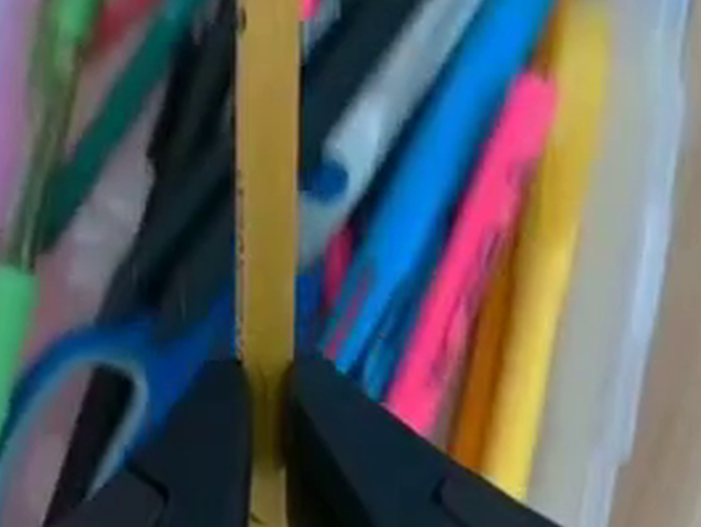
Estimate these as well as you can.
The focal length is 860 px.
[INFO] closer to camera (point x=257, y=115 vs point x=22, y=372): Point x=257, y=115
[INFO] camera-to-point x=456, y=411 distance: 19 cm
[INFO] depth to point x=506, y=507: 7 cm
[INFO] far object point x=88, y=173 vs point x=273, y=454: Point x=88, y=173
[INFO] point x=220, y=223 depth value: 17 cm
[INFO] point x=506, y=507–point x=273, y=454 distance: 3 cm
